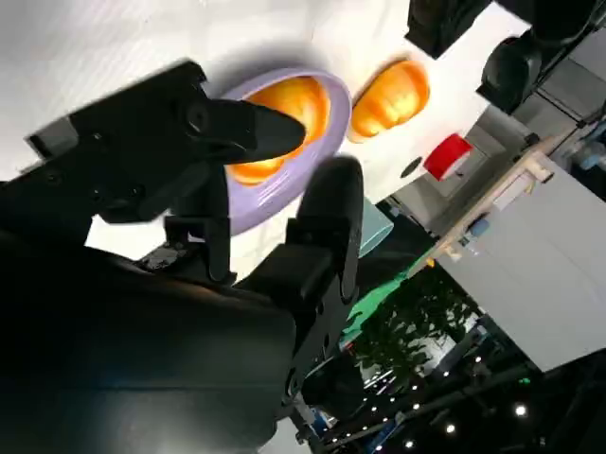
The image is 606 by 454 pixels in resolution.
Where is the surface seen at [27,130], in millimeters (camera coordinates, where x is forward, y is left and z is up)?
(191, 143, 52)

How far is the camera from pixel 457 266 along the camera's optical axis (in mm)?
2520

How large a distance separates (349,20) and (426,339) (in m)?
3.84

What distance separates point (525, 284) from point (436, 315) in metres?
1.43

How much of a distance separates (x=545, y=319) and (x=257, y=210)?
8.077ft

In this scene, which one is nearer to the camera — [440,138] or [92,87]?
[92,87]

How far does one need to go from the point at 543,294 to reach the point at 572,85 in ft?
3.81

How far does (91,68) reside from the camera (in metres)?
0.19

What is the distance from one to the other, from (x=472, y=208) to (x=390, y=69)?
1.69 m

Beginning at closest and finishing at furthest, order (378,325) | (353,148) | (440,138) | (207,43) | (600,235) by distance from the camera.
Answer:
(207,43)
(353,148)
(440,138)
(600,235)
(378,325)

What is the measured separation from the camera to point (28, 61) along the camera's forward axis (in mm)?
167

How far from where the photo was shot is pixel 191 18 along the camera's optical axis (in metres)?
0.20

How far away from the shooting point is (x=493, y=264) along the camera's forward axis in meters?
2.32

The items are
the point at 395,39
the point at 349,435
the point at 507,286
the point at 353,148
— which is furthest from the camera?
the point at 349,435

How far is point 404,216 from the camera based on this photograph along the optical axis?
1.25 metres

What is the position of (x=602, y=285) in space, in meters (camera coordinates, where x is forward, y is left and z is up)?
(1.895, -1.544, -0.282)

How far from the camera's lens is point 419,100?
1.294 feet

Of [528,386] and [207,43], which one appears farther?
[528,386]

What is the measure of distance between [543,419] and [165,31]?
488.4 cm

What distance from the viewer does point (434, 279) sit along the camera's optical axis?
3518 millimetres

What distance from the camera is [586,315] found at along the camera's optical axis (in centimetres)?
204.3

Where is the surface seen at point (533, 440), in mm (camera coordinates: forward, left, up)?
(3768, -2361, -2159)

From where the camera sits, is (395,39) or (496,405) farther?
(496,405)
